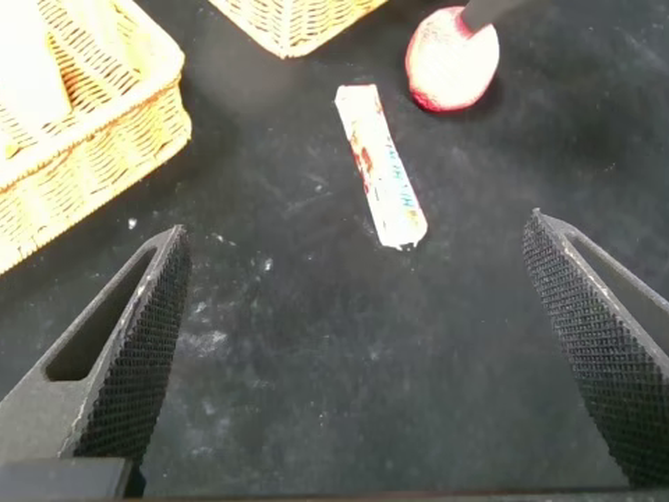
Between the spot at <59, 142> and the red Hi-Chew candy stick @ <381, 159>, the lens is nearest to the spot at <59, 142>.
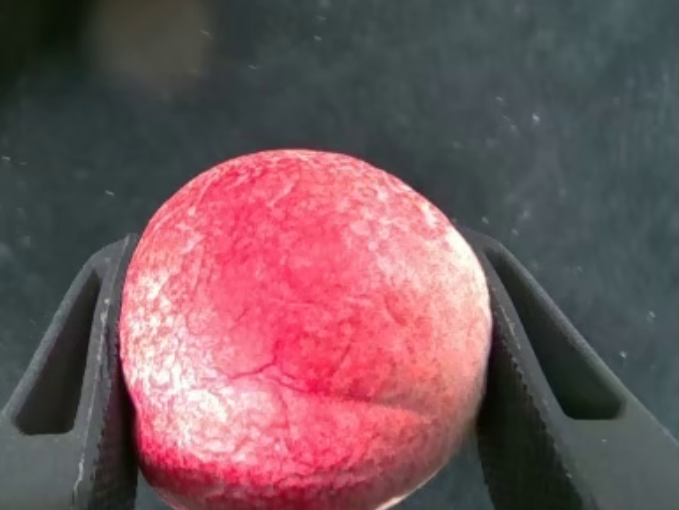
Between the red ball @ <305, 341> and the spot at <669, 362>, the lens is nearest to the red ball @ <305, 341>.
